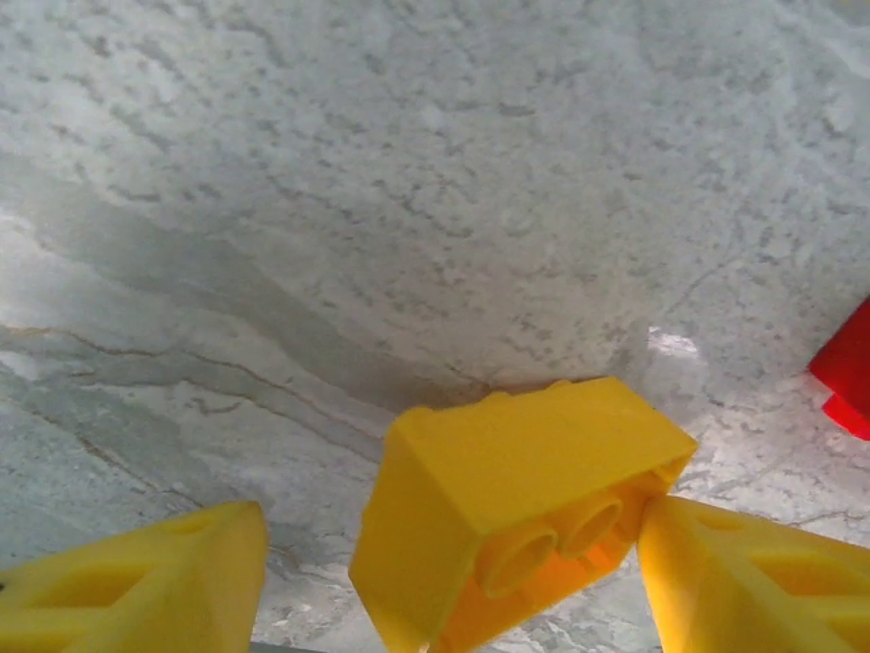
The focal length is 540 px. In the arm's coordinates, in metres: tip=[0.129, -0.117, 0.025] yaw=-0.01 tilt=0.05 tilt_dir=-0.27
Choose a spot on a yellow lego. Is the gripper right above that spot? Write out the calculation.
Yellow lego: pixel (509, 499)
Where the gripper would land: (449, 528)
Offset right in the image ~ 0.008 m
Offset up in the image ~ 0.019 m
Image right, in the arm's axes = (cos(yaw), sin(yaw)) = (cos(-0.01), sin(-0.01)) = (1.000, -0.010)
Image up, in the arm's axes = (-sin(yaw), cos(yaw)) = (0.010, 1.000)
Move = offset right * image right + offset up * image up = 0.008 * (1.000, -0.010) + 0.019 * (0.010, 1.000) = (0.008, 0.019) m
New position = tip + move = (0.129, -0.117) + (0.008, 0.019) = (0.137, -0.098) m
Length of the move = sqrt(0.008**2 + 0.019**2) = 0.021 m
Lined up (within 0.02 m)? 0.021 >= 0.02, so no
